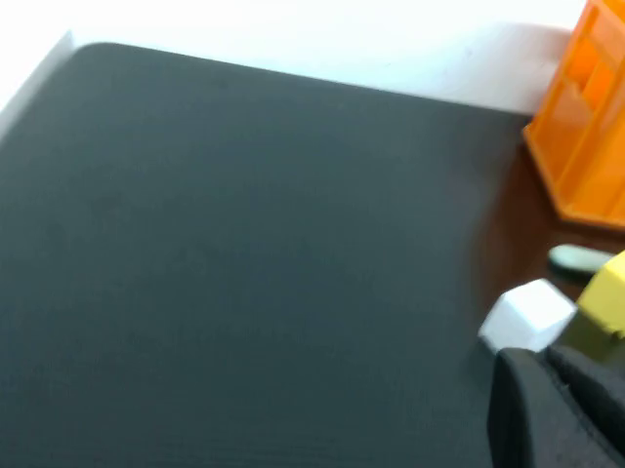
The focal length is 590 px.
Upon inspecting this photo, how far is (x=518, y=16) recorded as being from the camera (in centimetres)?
52.5

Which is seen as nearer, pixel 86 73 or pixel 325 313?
pixel 325 313

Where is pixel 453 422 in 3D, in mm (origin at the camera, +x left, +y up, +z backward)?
(-71, -89, -291)

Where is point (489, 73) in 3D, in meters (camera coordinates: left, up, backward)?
(-0.170, 0.158, -0.557)

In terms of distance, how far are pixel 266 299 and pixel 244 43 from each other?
298 mm

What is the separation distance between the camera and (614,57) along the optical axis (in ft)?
1.34

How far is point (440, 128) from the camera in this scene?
0.53 metres

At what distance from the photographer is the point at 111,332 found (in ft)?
0.96

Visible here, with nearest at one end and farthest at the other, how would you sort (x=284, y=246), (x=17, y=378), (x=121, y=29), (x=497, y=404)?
(x=497, y=404) → (x=17, y=378) → (x=284, y=246) → (x=121, y=29)

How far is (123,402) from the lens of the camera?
0.871ft

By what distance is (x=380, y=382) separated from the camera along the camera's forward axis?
30.0 centimetres

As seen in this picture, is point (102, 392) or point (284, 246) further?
point (284, 246)

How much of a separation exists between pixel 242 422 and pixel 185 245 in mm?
122

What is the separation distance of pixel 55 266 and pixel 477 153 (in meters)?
0.35

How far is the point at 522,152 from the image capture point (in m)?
0.52

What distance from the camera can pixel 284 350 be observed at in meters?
0.30

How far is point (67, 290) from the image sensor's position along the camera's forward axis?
1.013 ft

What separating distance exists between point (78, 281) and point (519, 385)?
0.27 m

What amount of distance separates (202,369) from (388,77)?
369 mm

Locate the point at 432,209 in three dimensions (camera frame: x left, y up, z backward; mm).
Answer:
(-90, 24, -429)

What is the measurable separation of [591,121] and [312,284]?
235mm

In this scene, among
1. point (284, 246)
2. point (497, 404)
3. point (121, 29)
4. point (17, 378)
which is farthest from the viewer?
point (121, 29)

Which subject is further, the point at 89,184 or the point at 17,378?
the point at 89,184
